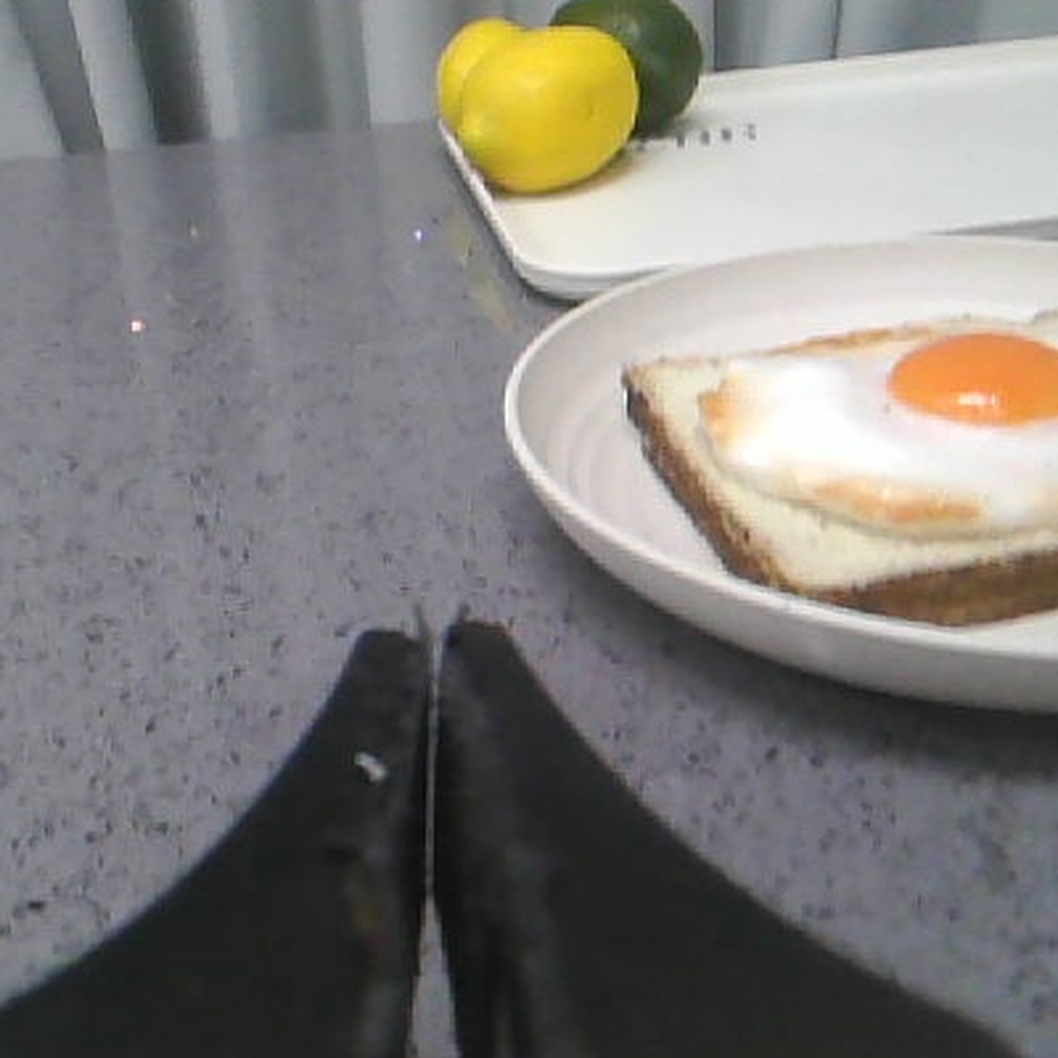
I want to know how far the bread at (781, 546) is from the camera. ~0.250 m.
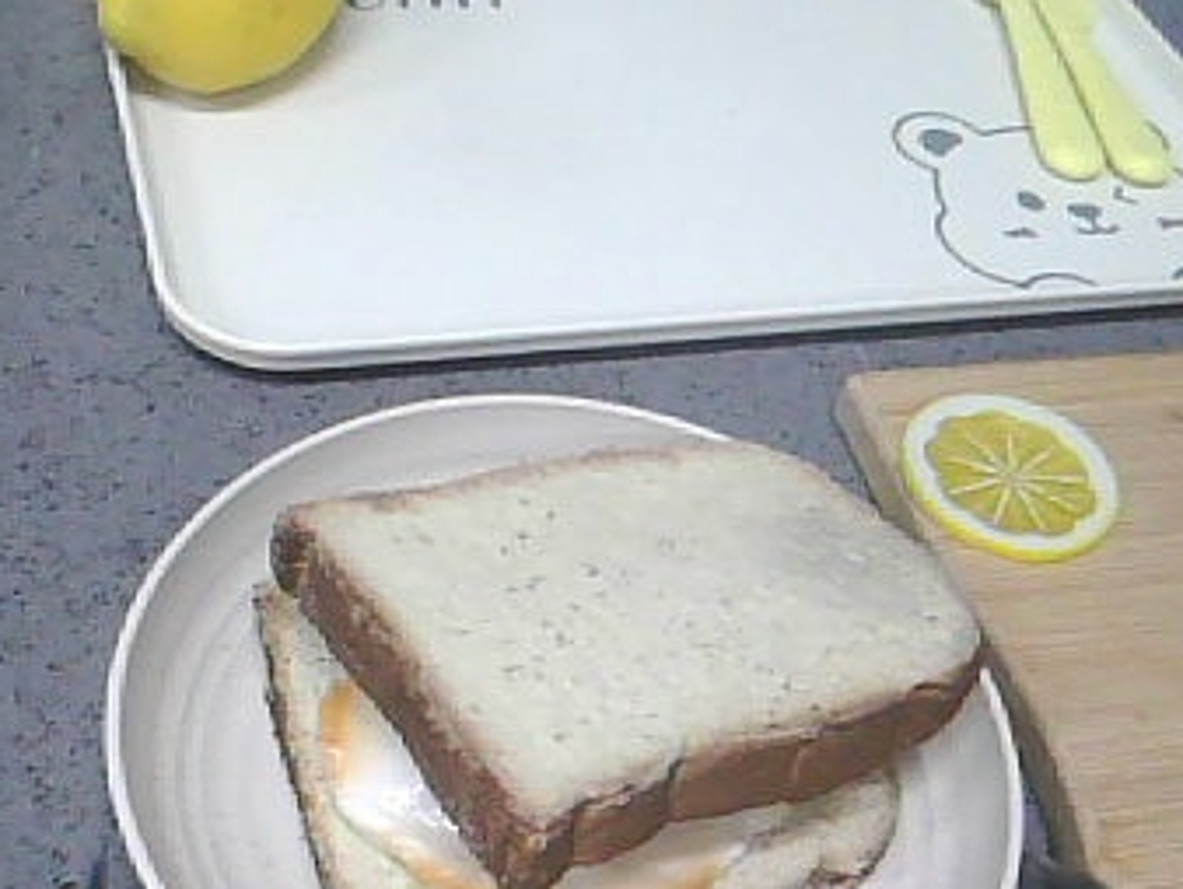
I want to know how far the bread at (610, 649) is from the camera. ~0.349 m.
